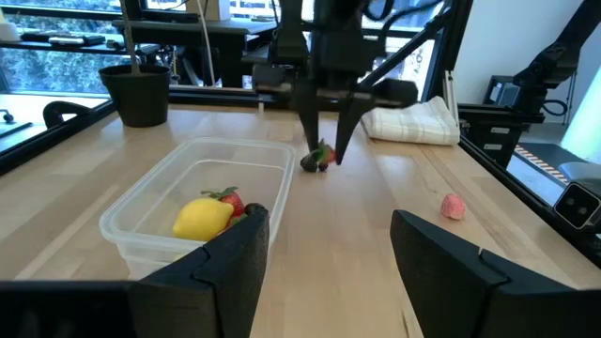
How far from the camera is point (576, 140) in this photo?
95.17 inches

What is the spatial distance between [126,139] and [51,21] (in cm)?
311.2

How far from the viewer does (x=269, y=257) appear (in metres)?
0.296

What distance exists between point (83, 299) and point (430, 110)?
2.169ft

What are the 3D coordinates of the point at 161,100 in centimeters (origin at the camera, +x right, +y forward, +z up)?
(-26.0, 55.4, 13.0)

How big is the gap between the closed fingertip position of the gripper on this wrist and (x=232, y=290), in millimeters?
48

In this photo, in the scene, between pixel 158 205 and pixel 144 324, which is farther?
pixel 158 205

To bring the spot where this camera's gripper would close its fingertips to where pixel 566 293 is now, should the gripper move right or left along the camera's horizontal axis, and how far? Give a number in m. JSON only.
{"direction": "right", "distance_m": 0.028}

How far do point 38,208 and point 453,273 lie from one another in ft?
1.385

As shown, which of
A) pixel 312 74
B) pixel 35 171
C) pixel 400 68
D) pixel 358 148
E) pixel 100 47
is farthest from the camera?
pixel 100 47

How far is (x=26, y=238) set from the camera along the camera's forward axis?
0.294m

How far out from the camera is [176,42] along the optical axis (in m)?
0.923

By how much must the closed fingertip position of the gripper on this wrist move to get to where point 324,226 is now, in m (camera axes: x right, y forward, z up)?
(0.014, 0.234, -0.043)

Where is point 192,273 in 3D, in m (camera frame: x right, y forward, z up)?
(-0.023, 0.063, -0.021)

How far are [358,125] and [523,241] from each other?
0.382 meters

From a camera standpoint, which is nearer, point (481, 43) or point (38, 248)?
point (38, 248)

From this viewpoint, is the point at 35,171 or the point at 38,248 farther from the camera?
the point at 35,171

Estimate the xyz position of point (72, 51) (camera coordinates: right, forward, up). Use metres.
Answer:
(-1.106, 1.442, 0.578)

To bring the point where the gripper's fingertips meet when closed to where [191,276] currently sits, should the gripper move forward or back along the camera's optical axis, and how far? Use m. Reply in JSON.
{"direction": "back", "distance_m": 0.048}

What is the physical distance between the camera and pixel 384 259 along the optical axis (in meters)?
0.305

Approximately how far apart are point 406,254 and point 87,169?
0.464 meters

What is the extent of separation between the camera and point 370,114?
1.997 ft

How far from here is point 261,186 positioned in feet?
1.341

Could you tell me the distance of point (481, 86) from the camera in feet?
8.447

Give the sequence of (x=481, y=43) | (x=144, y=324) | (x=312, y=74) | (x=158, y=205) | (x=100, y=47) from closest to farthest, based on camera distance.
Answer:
1. (x=144, y=324)
2. (x=158, y=205)
3. (x=312, y=74)
4. (x=100, y=47)
5. (x=481, y=43)

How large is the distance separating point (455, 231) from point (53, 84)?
352.4 centimetres

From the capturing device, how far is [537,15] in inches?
91.22
